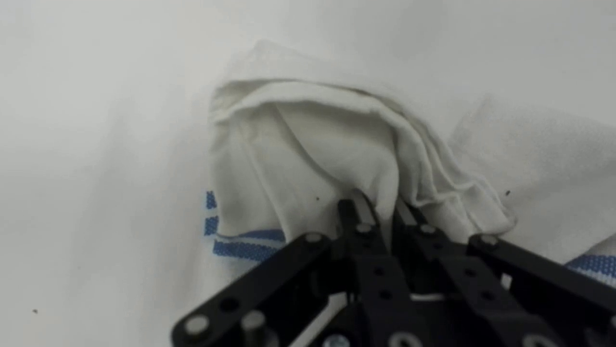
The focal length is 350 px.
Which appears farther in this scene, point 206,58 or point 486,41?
point 206,58

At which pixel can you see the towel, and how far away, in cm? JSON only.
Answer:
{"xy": [313, 145], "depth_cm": 16.8}

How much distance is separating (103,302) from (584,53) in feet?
0.940

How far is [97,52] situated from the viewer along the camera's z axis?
196 mm

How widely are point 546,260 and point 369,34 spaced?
0.405 ft

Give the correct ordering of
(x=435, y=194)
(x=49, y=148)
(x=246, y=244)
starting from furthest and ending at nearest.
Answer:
(x=49, y=148) > (x=246, y=244) > (x=435, y=194)

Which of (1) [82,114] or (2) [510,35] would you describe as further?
(1) [82,114]

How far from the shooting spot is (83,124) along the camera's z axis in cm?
20.2

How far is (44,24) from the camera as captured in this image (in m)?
0.199

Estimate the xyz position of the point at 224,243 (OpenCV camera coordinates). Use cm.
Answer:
(-4.4, 3.6, 18.5)

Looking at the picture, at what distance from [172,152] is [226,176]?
0.044 meters

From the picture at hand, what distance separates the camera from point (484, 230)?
0.163 meters

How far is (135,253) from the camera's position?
0.206 metres

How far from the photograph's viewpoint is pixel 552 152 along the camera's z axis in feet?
0.537

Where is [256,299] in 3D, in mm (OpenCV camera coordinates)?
(-13, 32, 91)

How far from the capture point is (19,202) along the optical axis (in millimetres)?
214

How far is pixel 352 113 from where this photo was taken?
0.543ft

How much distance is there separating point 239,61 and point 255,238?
0.296 ft
